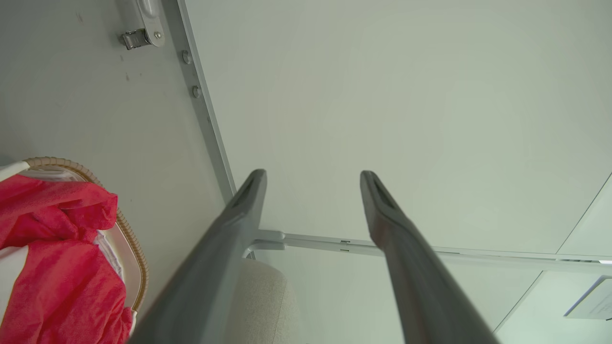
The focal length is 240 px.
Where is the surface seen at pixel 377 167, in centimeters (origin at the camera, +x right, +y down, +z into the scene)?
(21.1, 1.4, 69.9)

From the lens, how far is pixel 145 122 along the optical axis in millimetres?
553

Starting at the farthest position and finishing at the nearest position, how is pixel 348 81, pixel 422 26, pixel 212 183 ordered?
pixel 212 183, pixel 348 81, pixel 422 26

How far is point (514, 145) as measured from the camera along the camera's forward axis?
1.909 ft

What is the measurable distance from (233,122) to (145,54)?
26.7 centimetres

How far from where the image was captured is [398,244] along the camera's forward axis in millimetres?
71

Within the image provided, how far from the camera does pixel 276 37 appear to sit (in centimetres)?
55.9

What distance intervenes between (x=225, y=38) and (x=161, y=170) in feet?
1.246

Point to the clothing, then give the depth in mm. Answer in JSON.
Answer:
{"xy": [53, 249], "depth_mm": 275}

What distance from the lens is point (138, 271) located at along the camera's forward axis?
1.267 ft

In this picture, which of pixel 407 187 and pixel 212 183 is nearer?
pixel 407 187

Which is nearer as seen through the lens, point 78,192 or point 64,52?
point 78,192

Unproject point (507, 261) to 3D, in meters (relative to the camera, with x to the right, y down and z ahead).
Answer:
(0.700, 0.346, 0.791)

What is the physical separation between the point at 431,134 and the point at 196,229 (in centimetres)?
76.8

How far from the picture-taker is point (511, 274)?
2.720ft

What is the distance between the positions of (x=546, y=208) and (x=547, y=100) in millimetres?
357

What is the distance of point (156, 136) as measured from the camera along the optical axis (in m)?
0.587

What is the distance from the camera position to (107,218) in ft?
1.054
